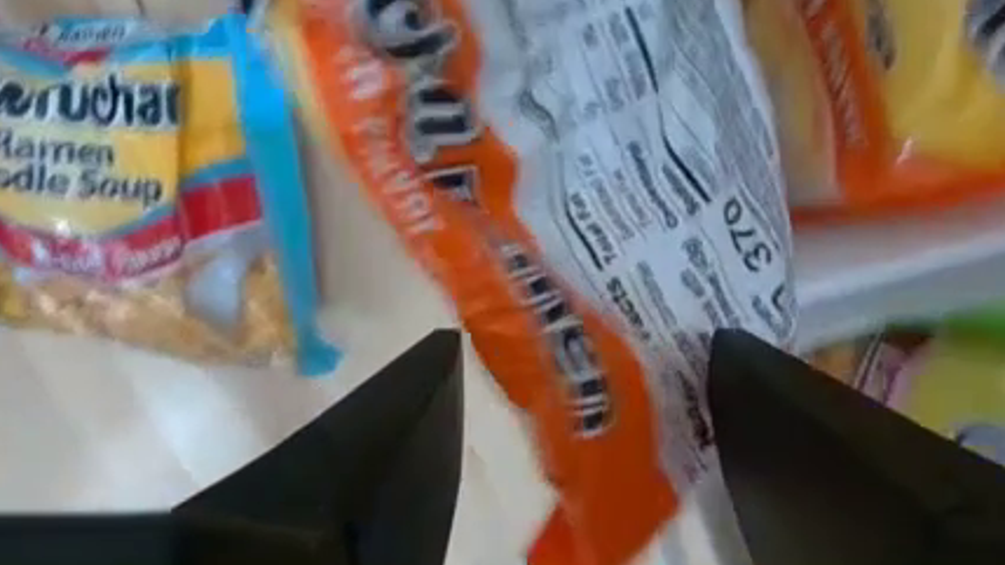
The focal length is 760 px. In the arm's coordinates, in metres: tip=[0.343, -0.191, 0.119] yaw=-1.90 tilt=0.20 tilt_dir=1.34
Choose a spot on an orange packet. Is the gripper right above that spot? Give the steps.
Orange packet: at (556, 209)
Going straight down, the gripper lands at: (587, 361)
Offset right in the image ≈ -0.005 m
Offset up in the image ≈ 0.024 m
Image right, in the arm's axes = (cos(yaw), sin(yaw)) = (cos(-1.90), sin(-1.90)) = (-0.323, -0.946)
Image up, in the arm's axes = (-sin(yaw), cos(yaw)) = (0.946, -0.323)
Move = offset right · image right + offset up · image up = -0.005 · (-0.323, -0.946) + 0.024 · (0.946, -0.323) = (0.024, -0.003) m
Goal = tip + move = (0.343, -0.191) + (0.024, -0.003) = (0.367, -0.194) m
Distance to move = √(0.024² + (-0.003)²) = 0.024 m
Lined up (within 0.02 m)? 0.024 ≥ 0.02, so no
